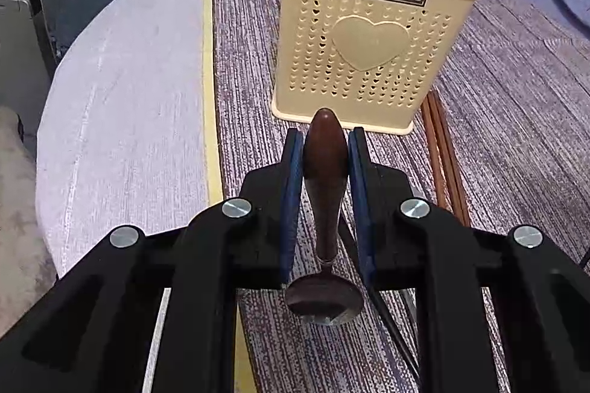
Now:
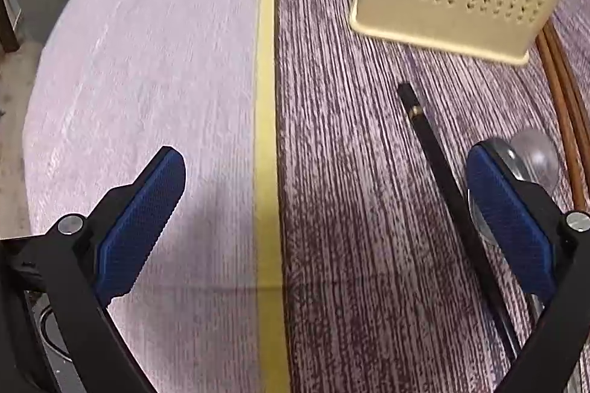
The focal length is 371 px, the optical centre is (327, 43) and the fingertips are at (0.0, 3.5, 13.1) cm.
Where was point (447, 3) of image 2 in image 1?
[342, 96]
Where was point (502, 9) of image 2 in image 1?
[384, 98]
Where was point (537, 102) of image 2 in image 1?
[416, 163]
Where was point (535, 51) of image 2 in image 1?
[419, 120]
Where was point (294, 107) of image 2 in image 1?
[234, 178]
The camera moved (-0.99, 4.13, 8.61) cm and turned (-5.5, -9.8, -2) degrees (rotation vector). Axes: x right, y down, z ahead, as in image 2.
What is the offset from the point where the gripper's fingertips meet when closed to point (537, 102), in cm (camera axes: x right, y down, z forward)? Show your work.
In image 1: (416, 163)
Lens distortion: too large to triangulate
Estimated depth ≈ 21.3 cm
Right of the camera ≈ 13.8 cm
Down from the camera ≈ 3.9 cm
From the fingertips = (right, down, depth) − fingertips = (13.8, 3.9, 21.3) − (0.0, 3.5, 13.1) = (13.8, 0.4, 8.2) cm
Would the fingertips close on that exact spot? no
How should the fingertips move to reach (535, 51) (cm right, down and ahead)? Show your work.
In image 1: (419, 120)
Lens distortion: too large to triangulate
Estimated depth ≈ 25.2 cm
Right of the camera ≈ 15.9 cm
Down from the camera ≈ 0.6 cm
From the fingertips = (right, down, depth) − fingertips = (15.9, 0.6, 25.2) − (0.0, 3.5, 13.1) = (15.9, -2.9, 12.1) cm
Would the fingertips close on that exact spot? no
